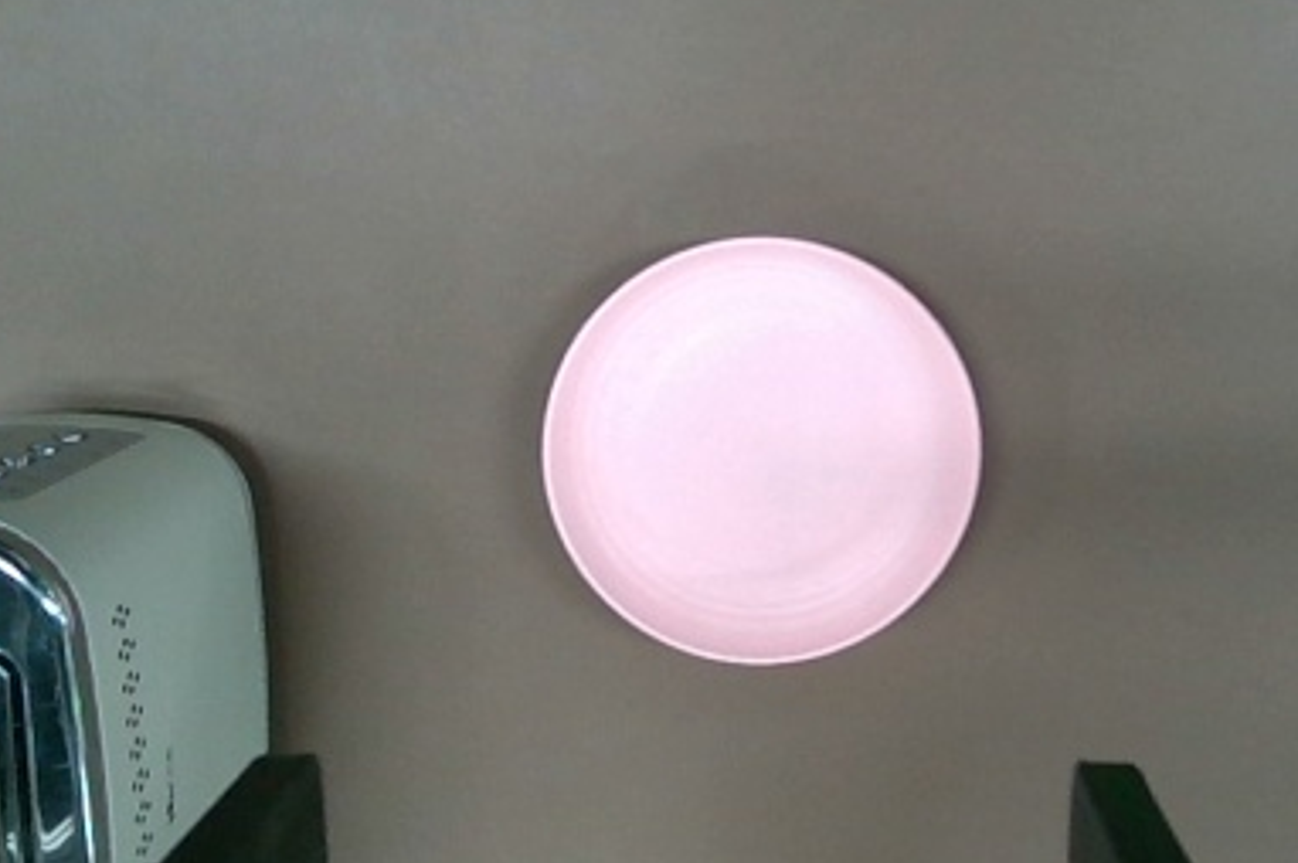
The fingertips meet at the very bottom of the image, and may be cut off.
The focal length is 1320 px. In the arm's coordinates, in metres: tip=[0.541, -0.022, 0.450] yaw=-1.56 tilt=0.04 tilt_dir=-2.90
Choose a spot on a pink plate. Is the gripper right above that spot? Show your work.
Pink plate: pixel (762, 416)
Going straight down, the gripper lands at: (748, 361)
Error right in the image ≈ 0.006 m
Error up in the image ≈ -0.026 m
Image right, in the arm's axes = (cos(yaw), sin(yaw)) = (cos(-1.56), sin(-1.56)) = (0.011, -1.000)
Image up, in the arm's axes = (-sin(yaw), cos(yaw)) = (1.000, 0.011)
Move = error right × image right + error up × image up = 0.006 × (0.011, -1.000) + (-0.026) × (1.000, 0.011) = (-0.026, -0.006) m
Target = tip + move = (0.541, -0.022) + (-0.026, -0.006) = (0.515, -0.028) m
Distance to move = √((-0.026)² + (-0.006)²) = 0.027 m
Lined up (within 0.02 m)? 0.027 ≥ 0.02, so no
